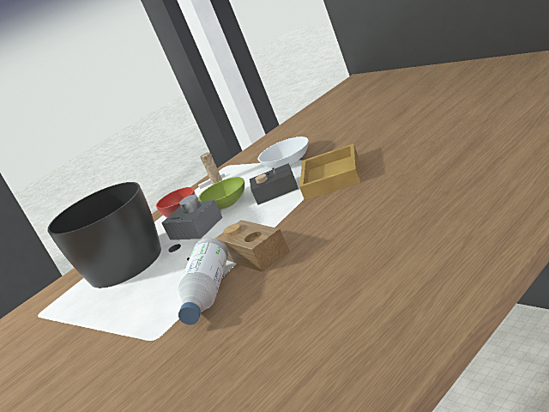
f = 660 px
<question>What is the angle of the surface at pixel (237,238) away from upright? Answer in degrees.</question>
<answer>88</answer>
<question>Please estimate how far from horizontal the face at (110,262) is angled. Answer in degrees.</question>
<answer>80</answer>
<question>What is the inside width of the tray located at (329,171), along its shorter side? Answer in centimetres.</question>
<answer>9.2</answer>
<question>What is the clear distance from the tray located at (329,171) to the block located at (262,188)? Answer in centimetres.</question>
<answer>1.4</answer>
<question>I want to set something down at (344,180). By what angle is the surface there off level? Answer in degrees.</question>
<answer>90</answer>
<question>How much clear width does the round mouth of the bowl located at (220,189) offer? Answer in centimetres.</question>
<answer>9.3</answer>
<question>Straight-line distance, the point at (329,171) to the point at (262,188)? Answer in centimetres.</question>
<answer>13.4</answer>
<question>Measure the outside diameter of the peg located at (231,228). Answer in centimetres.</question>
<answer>3.0</answer>
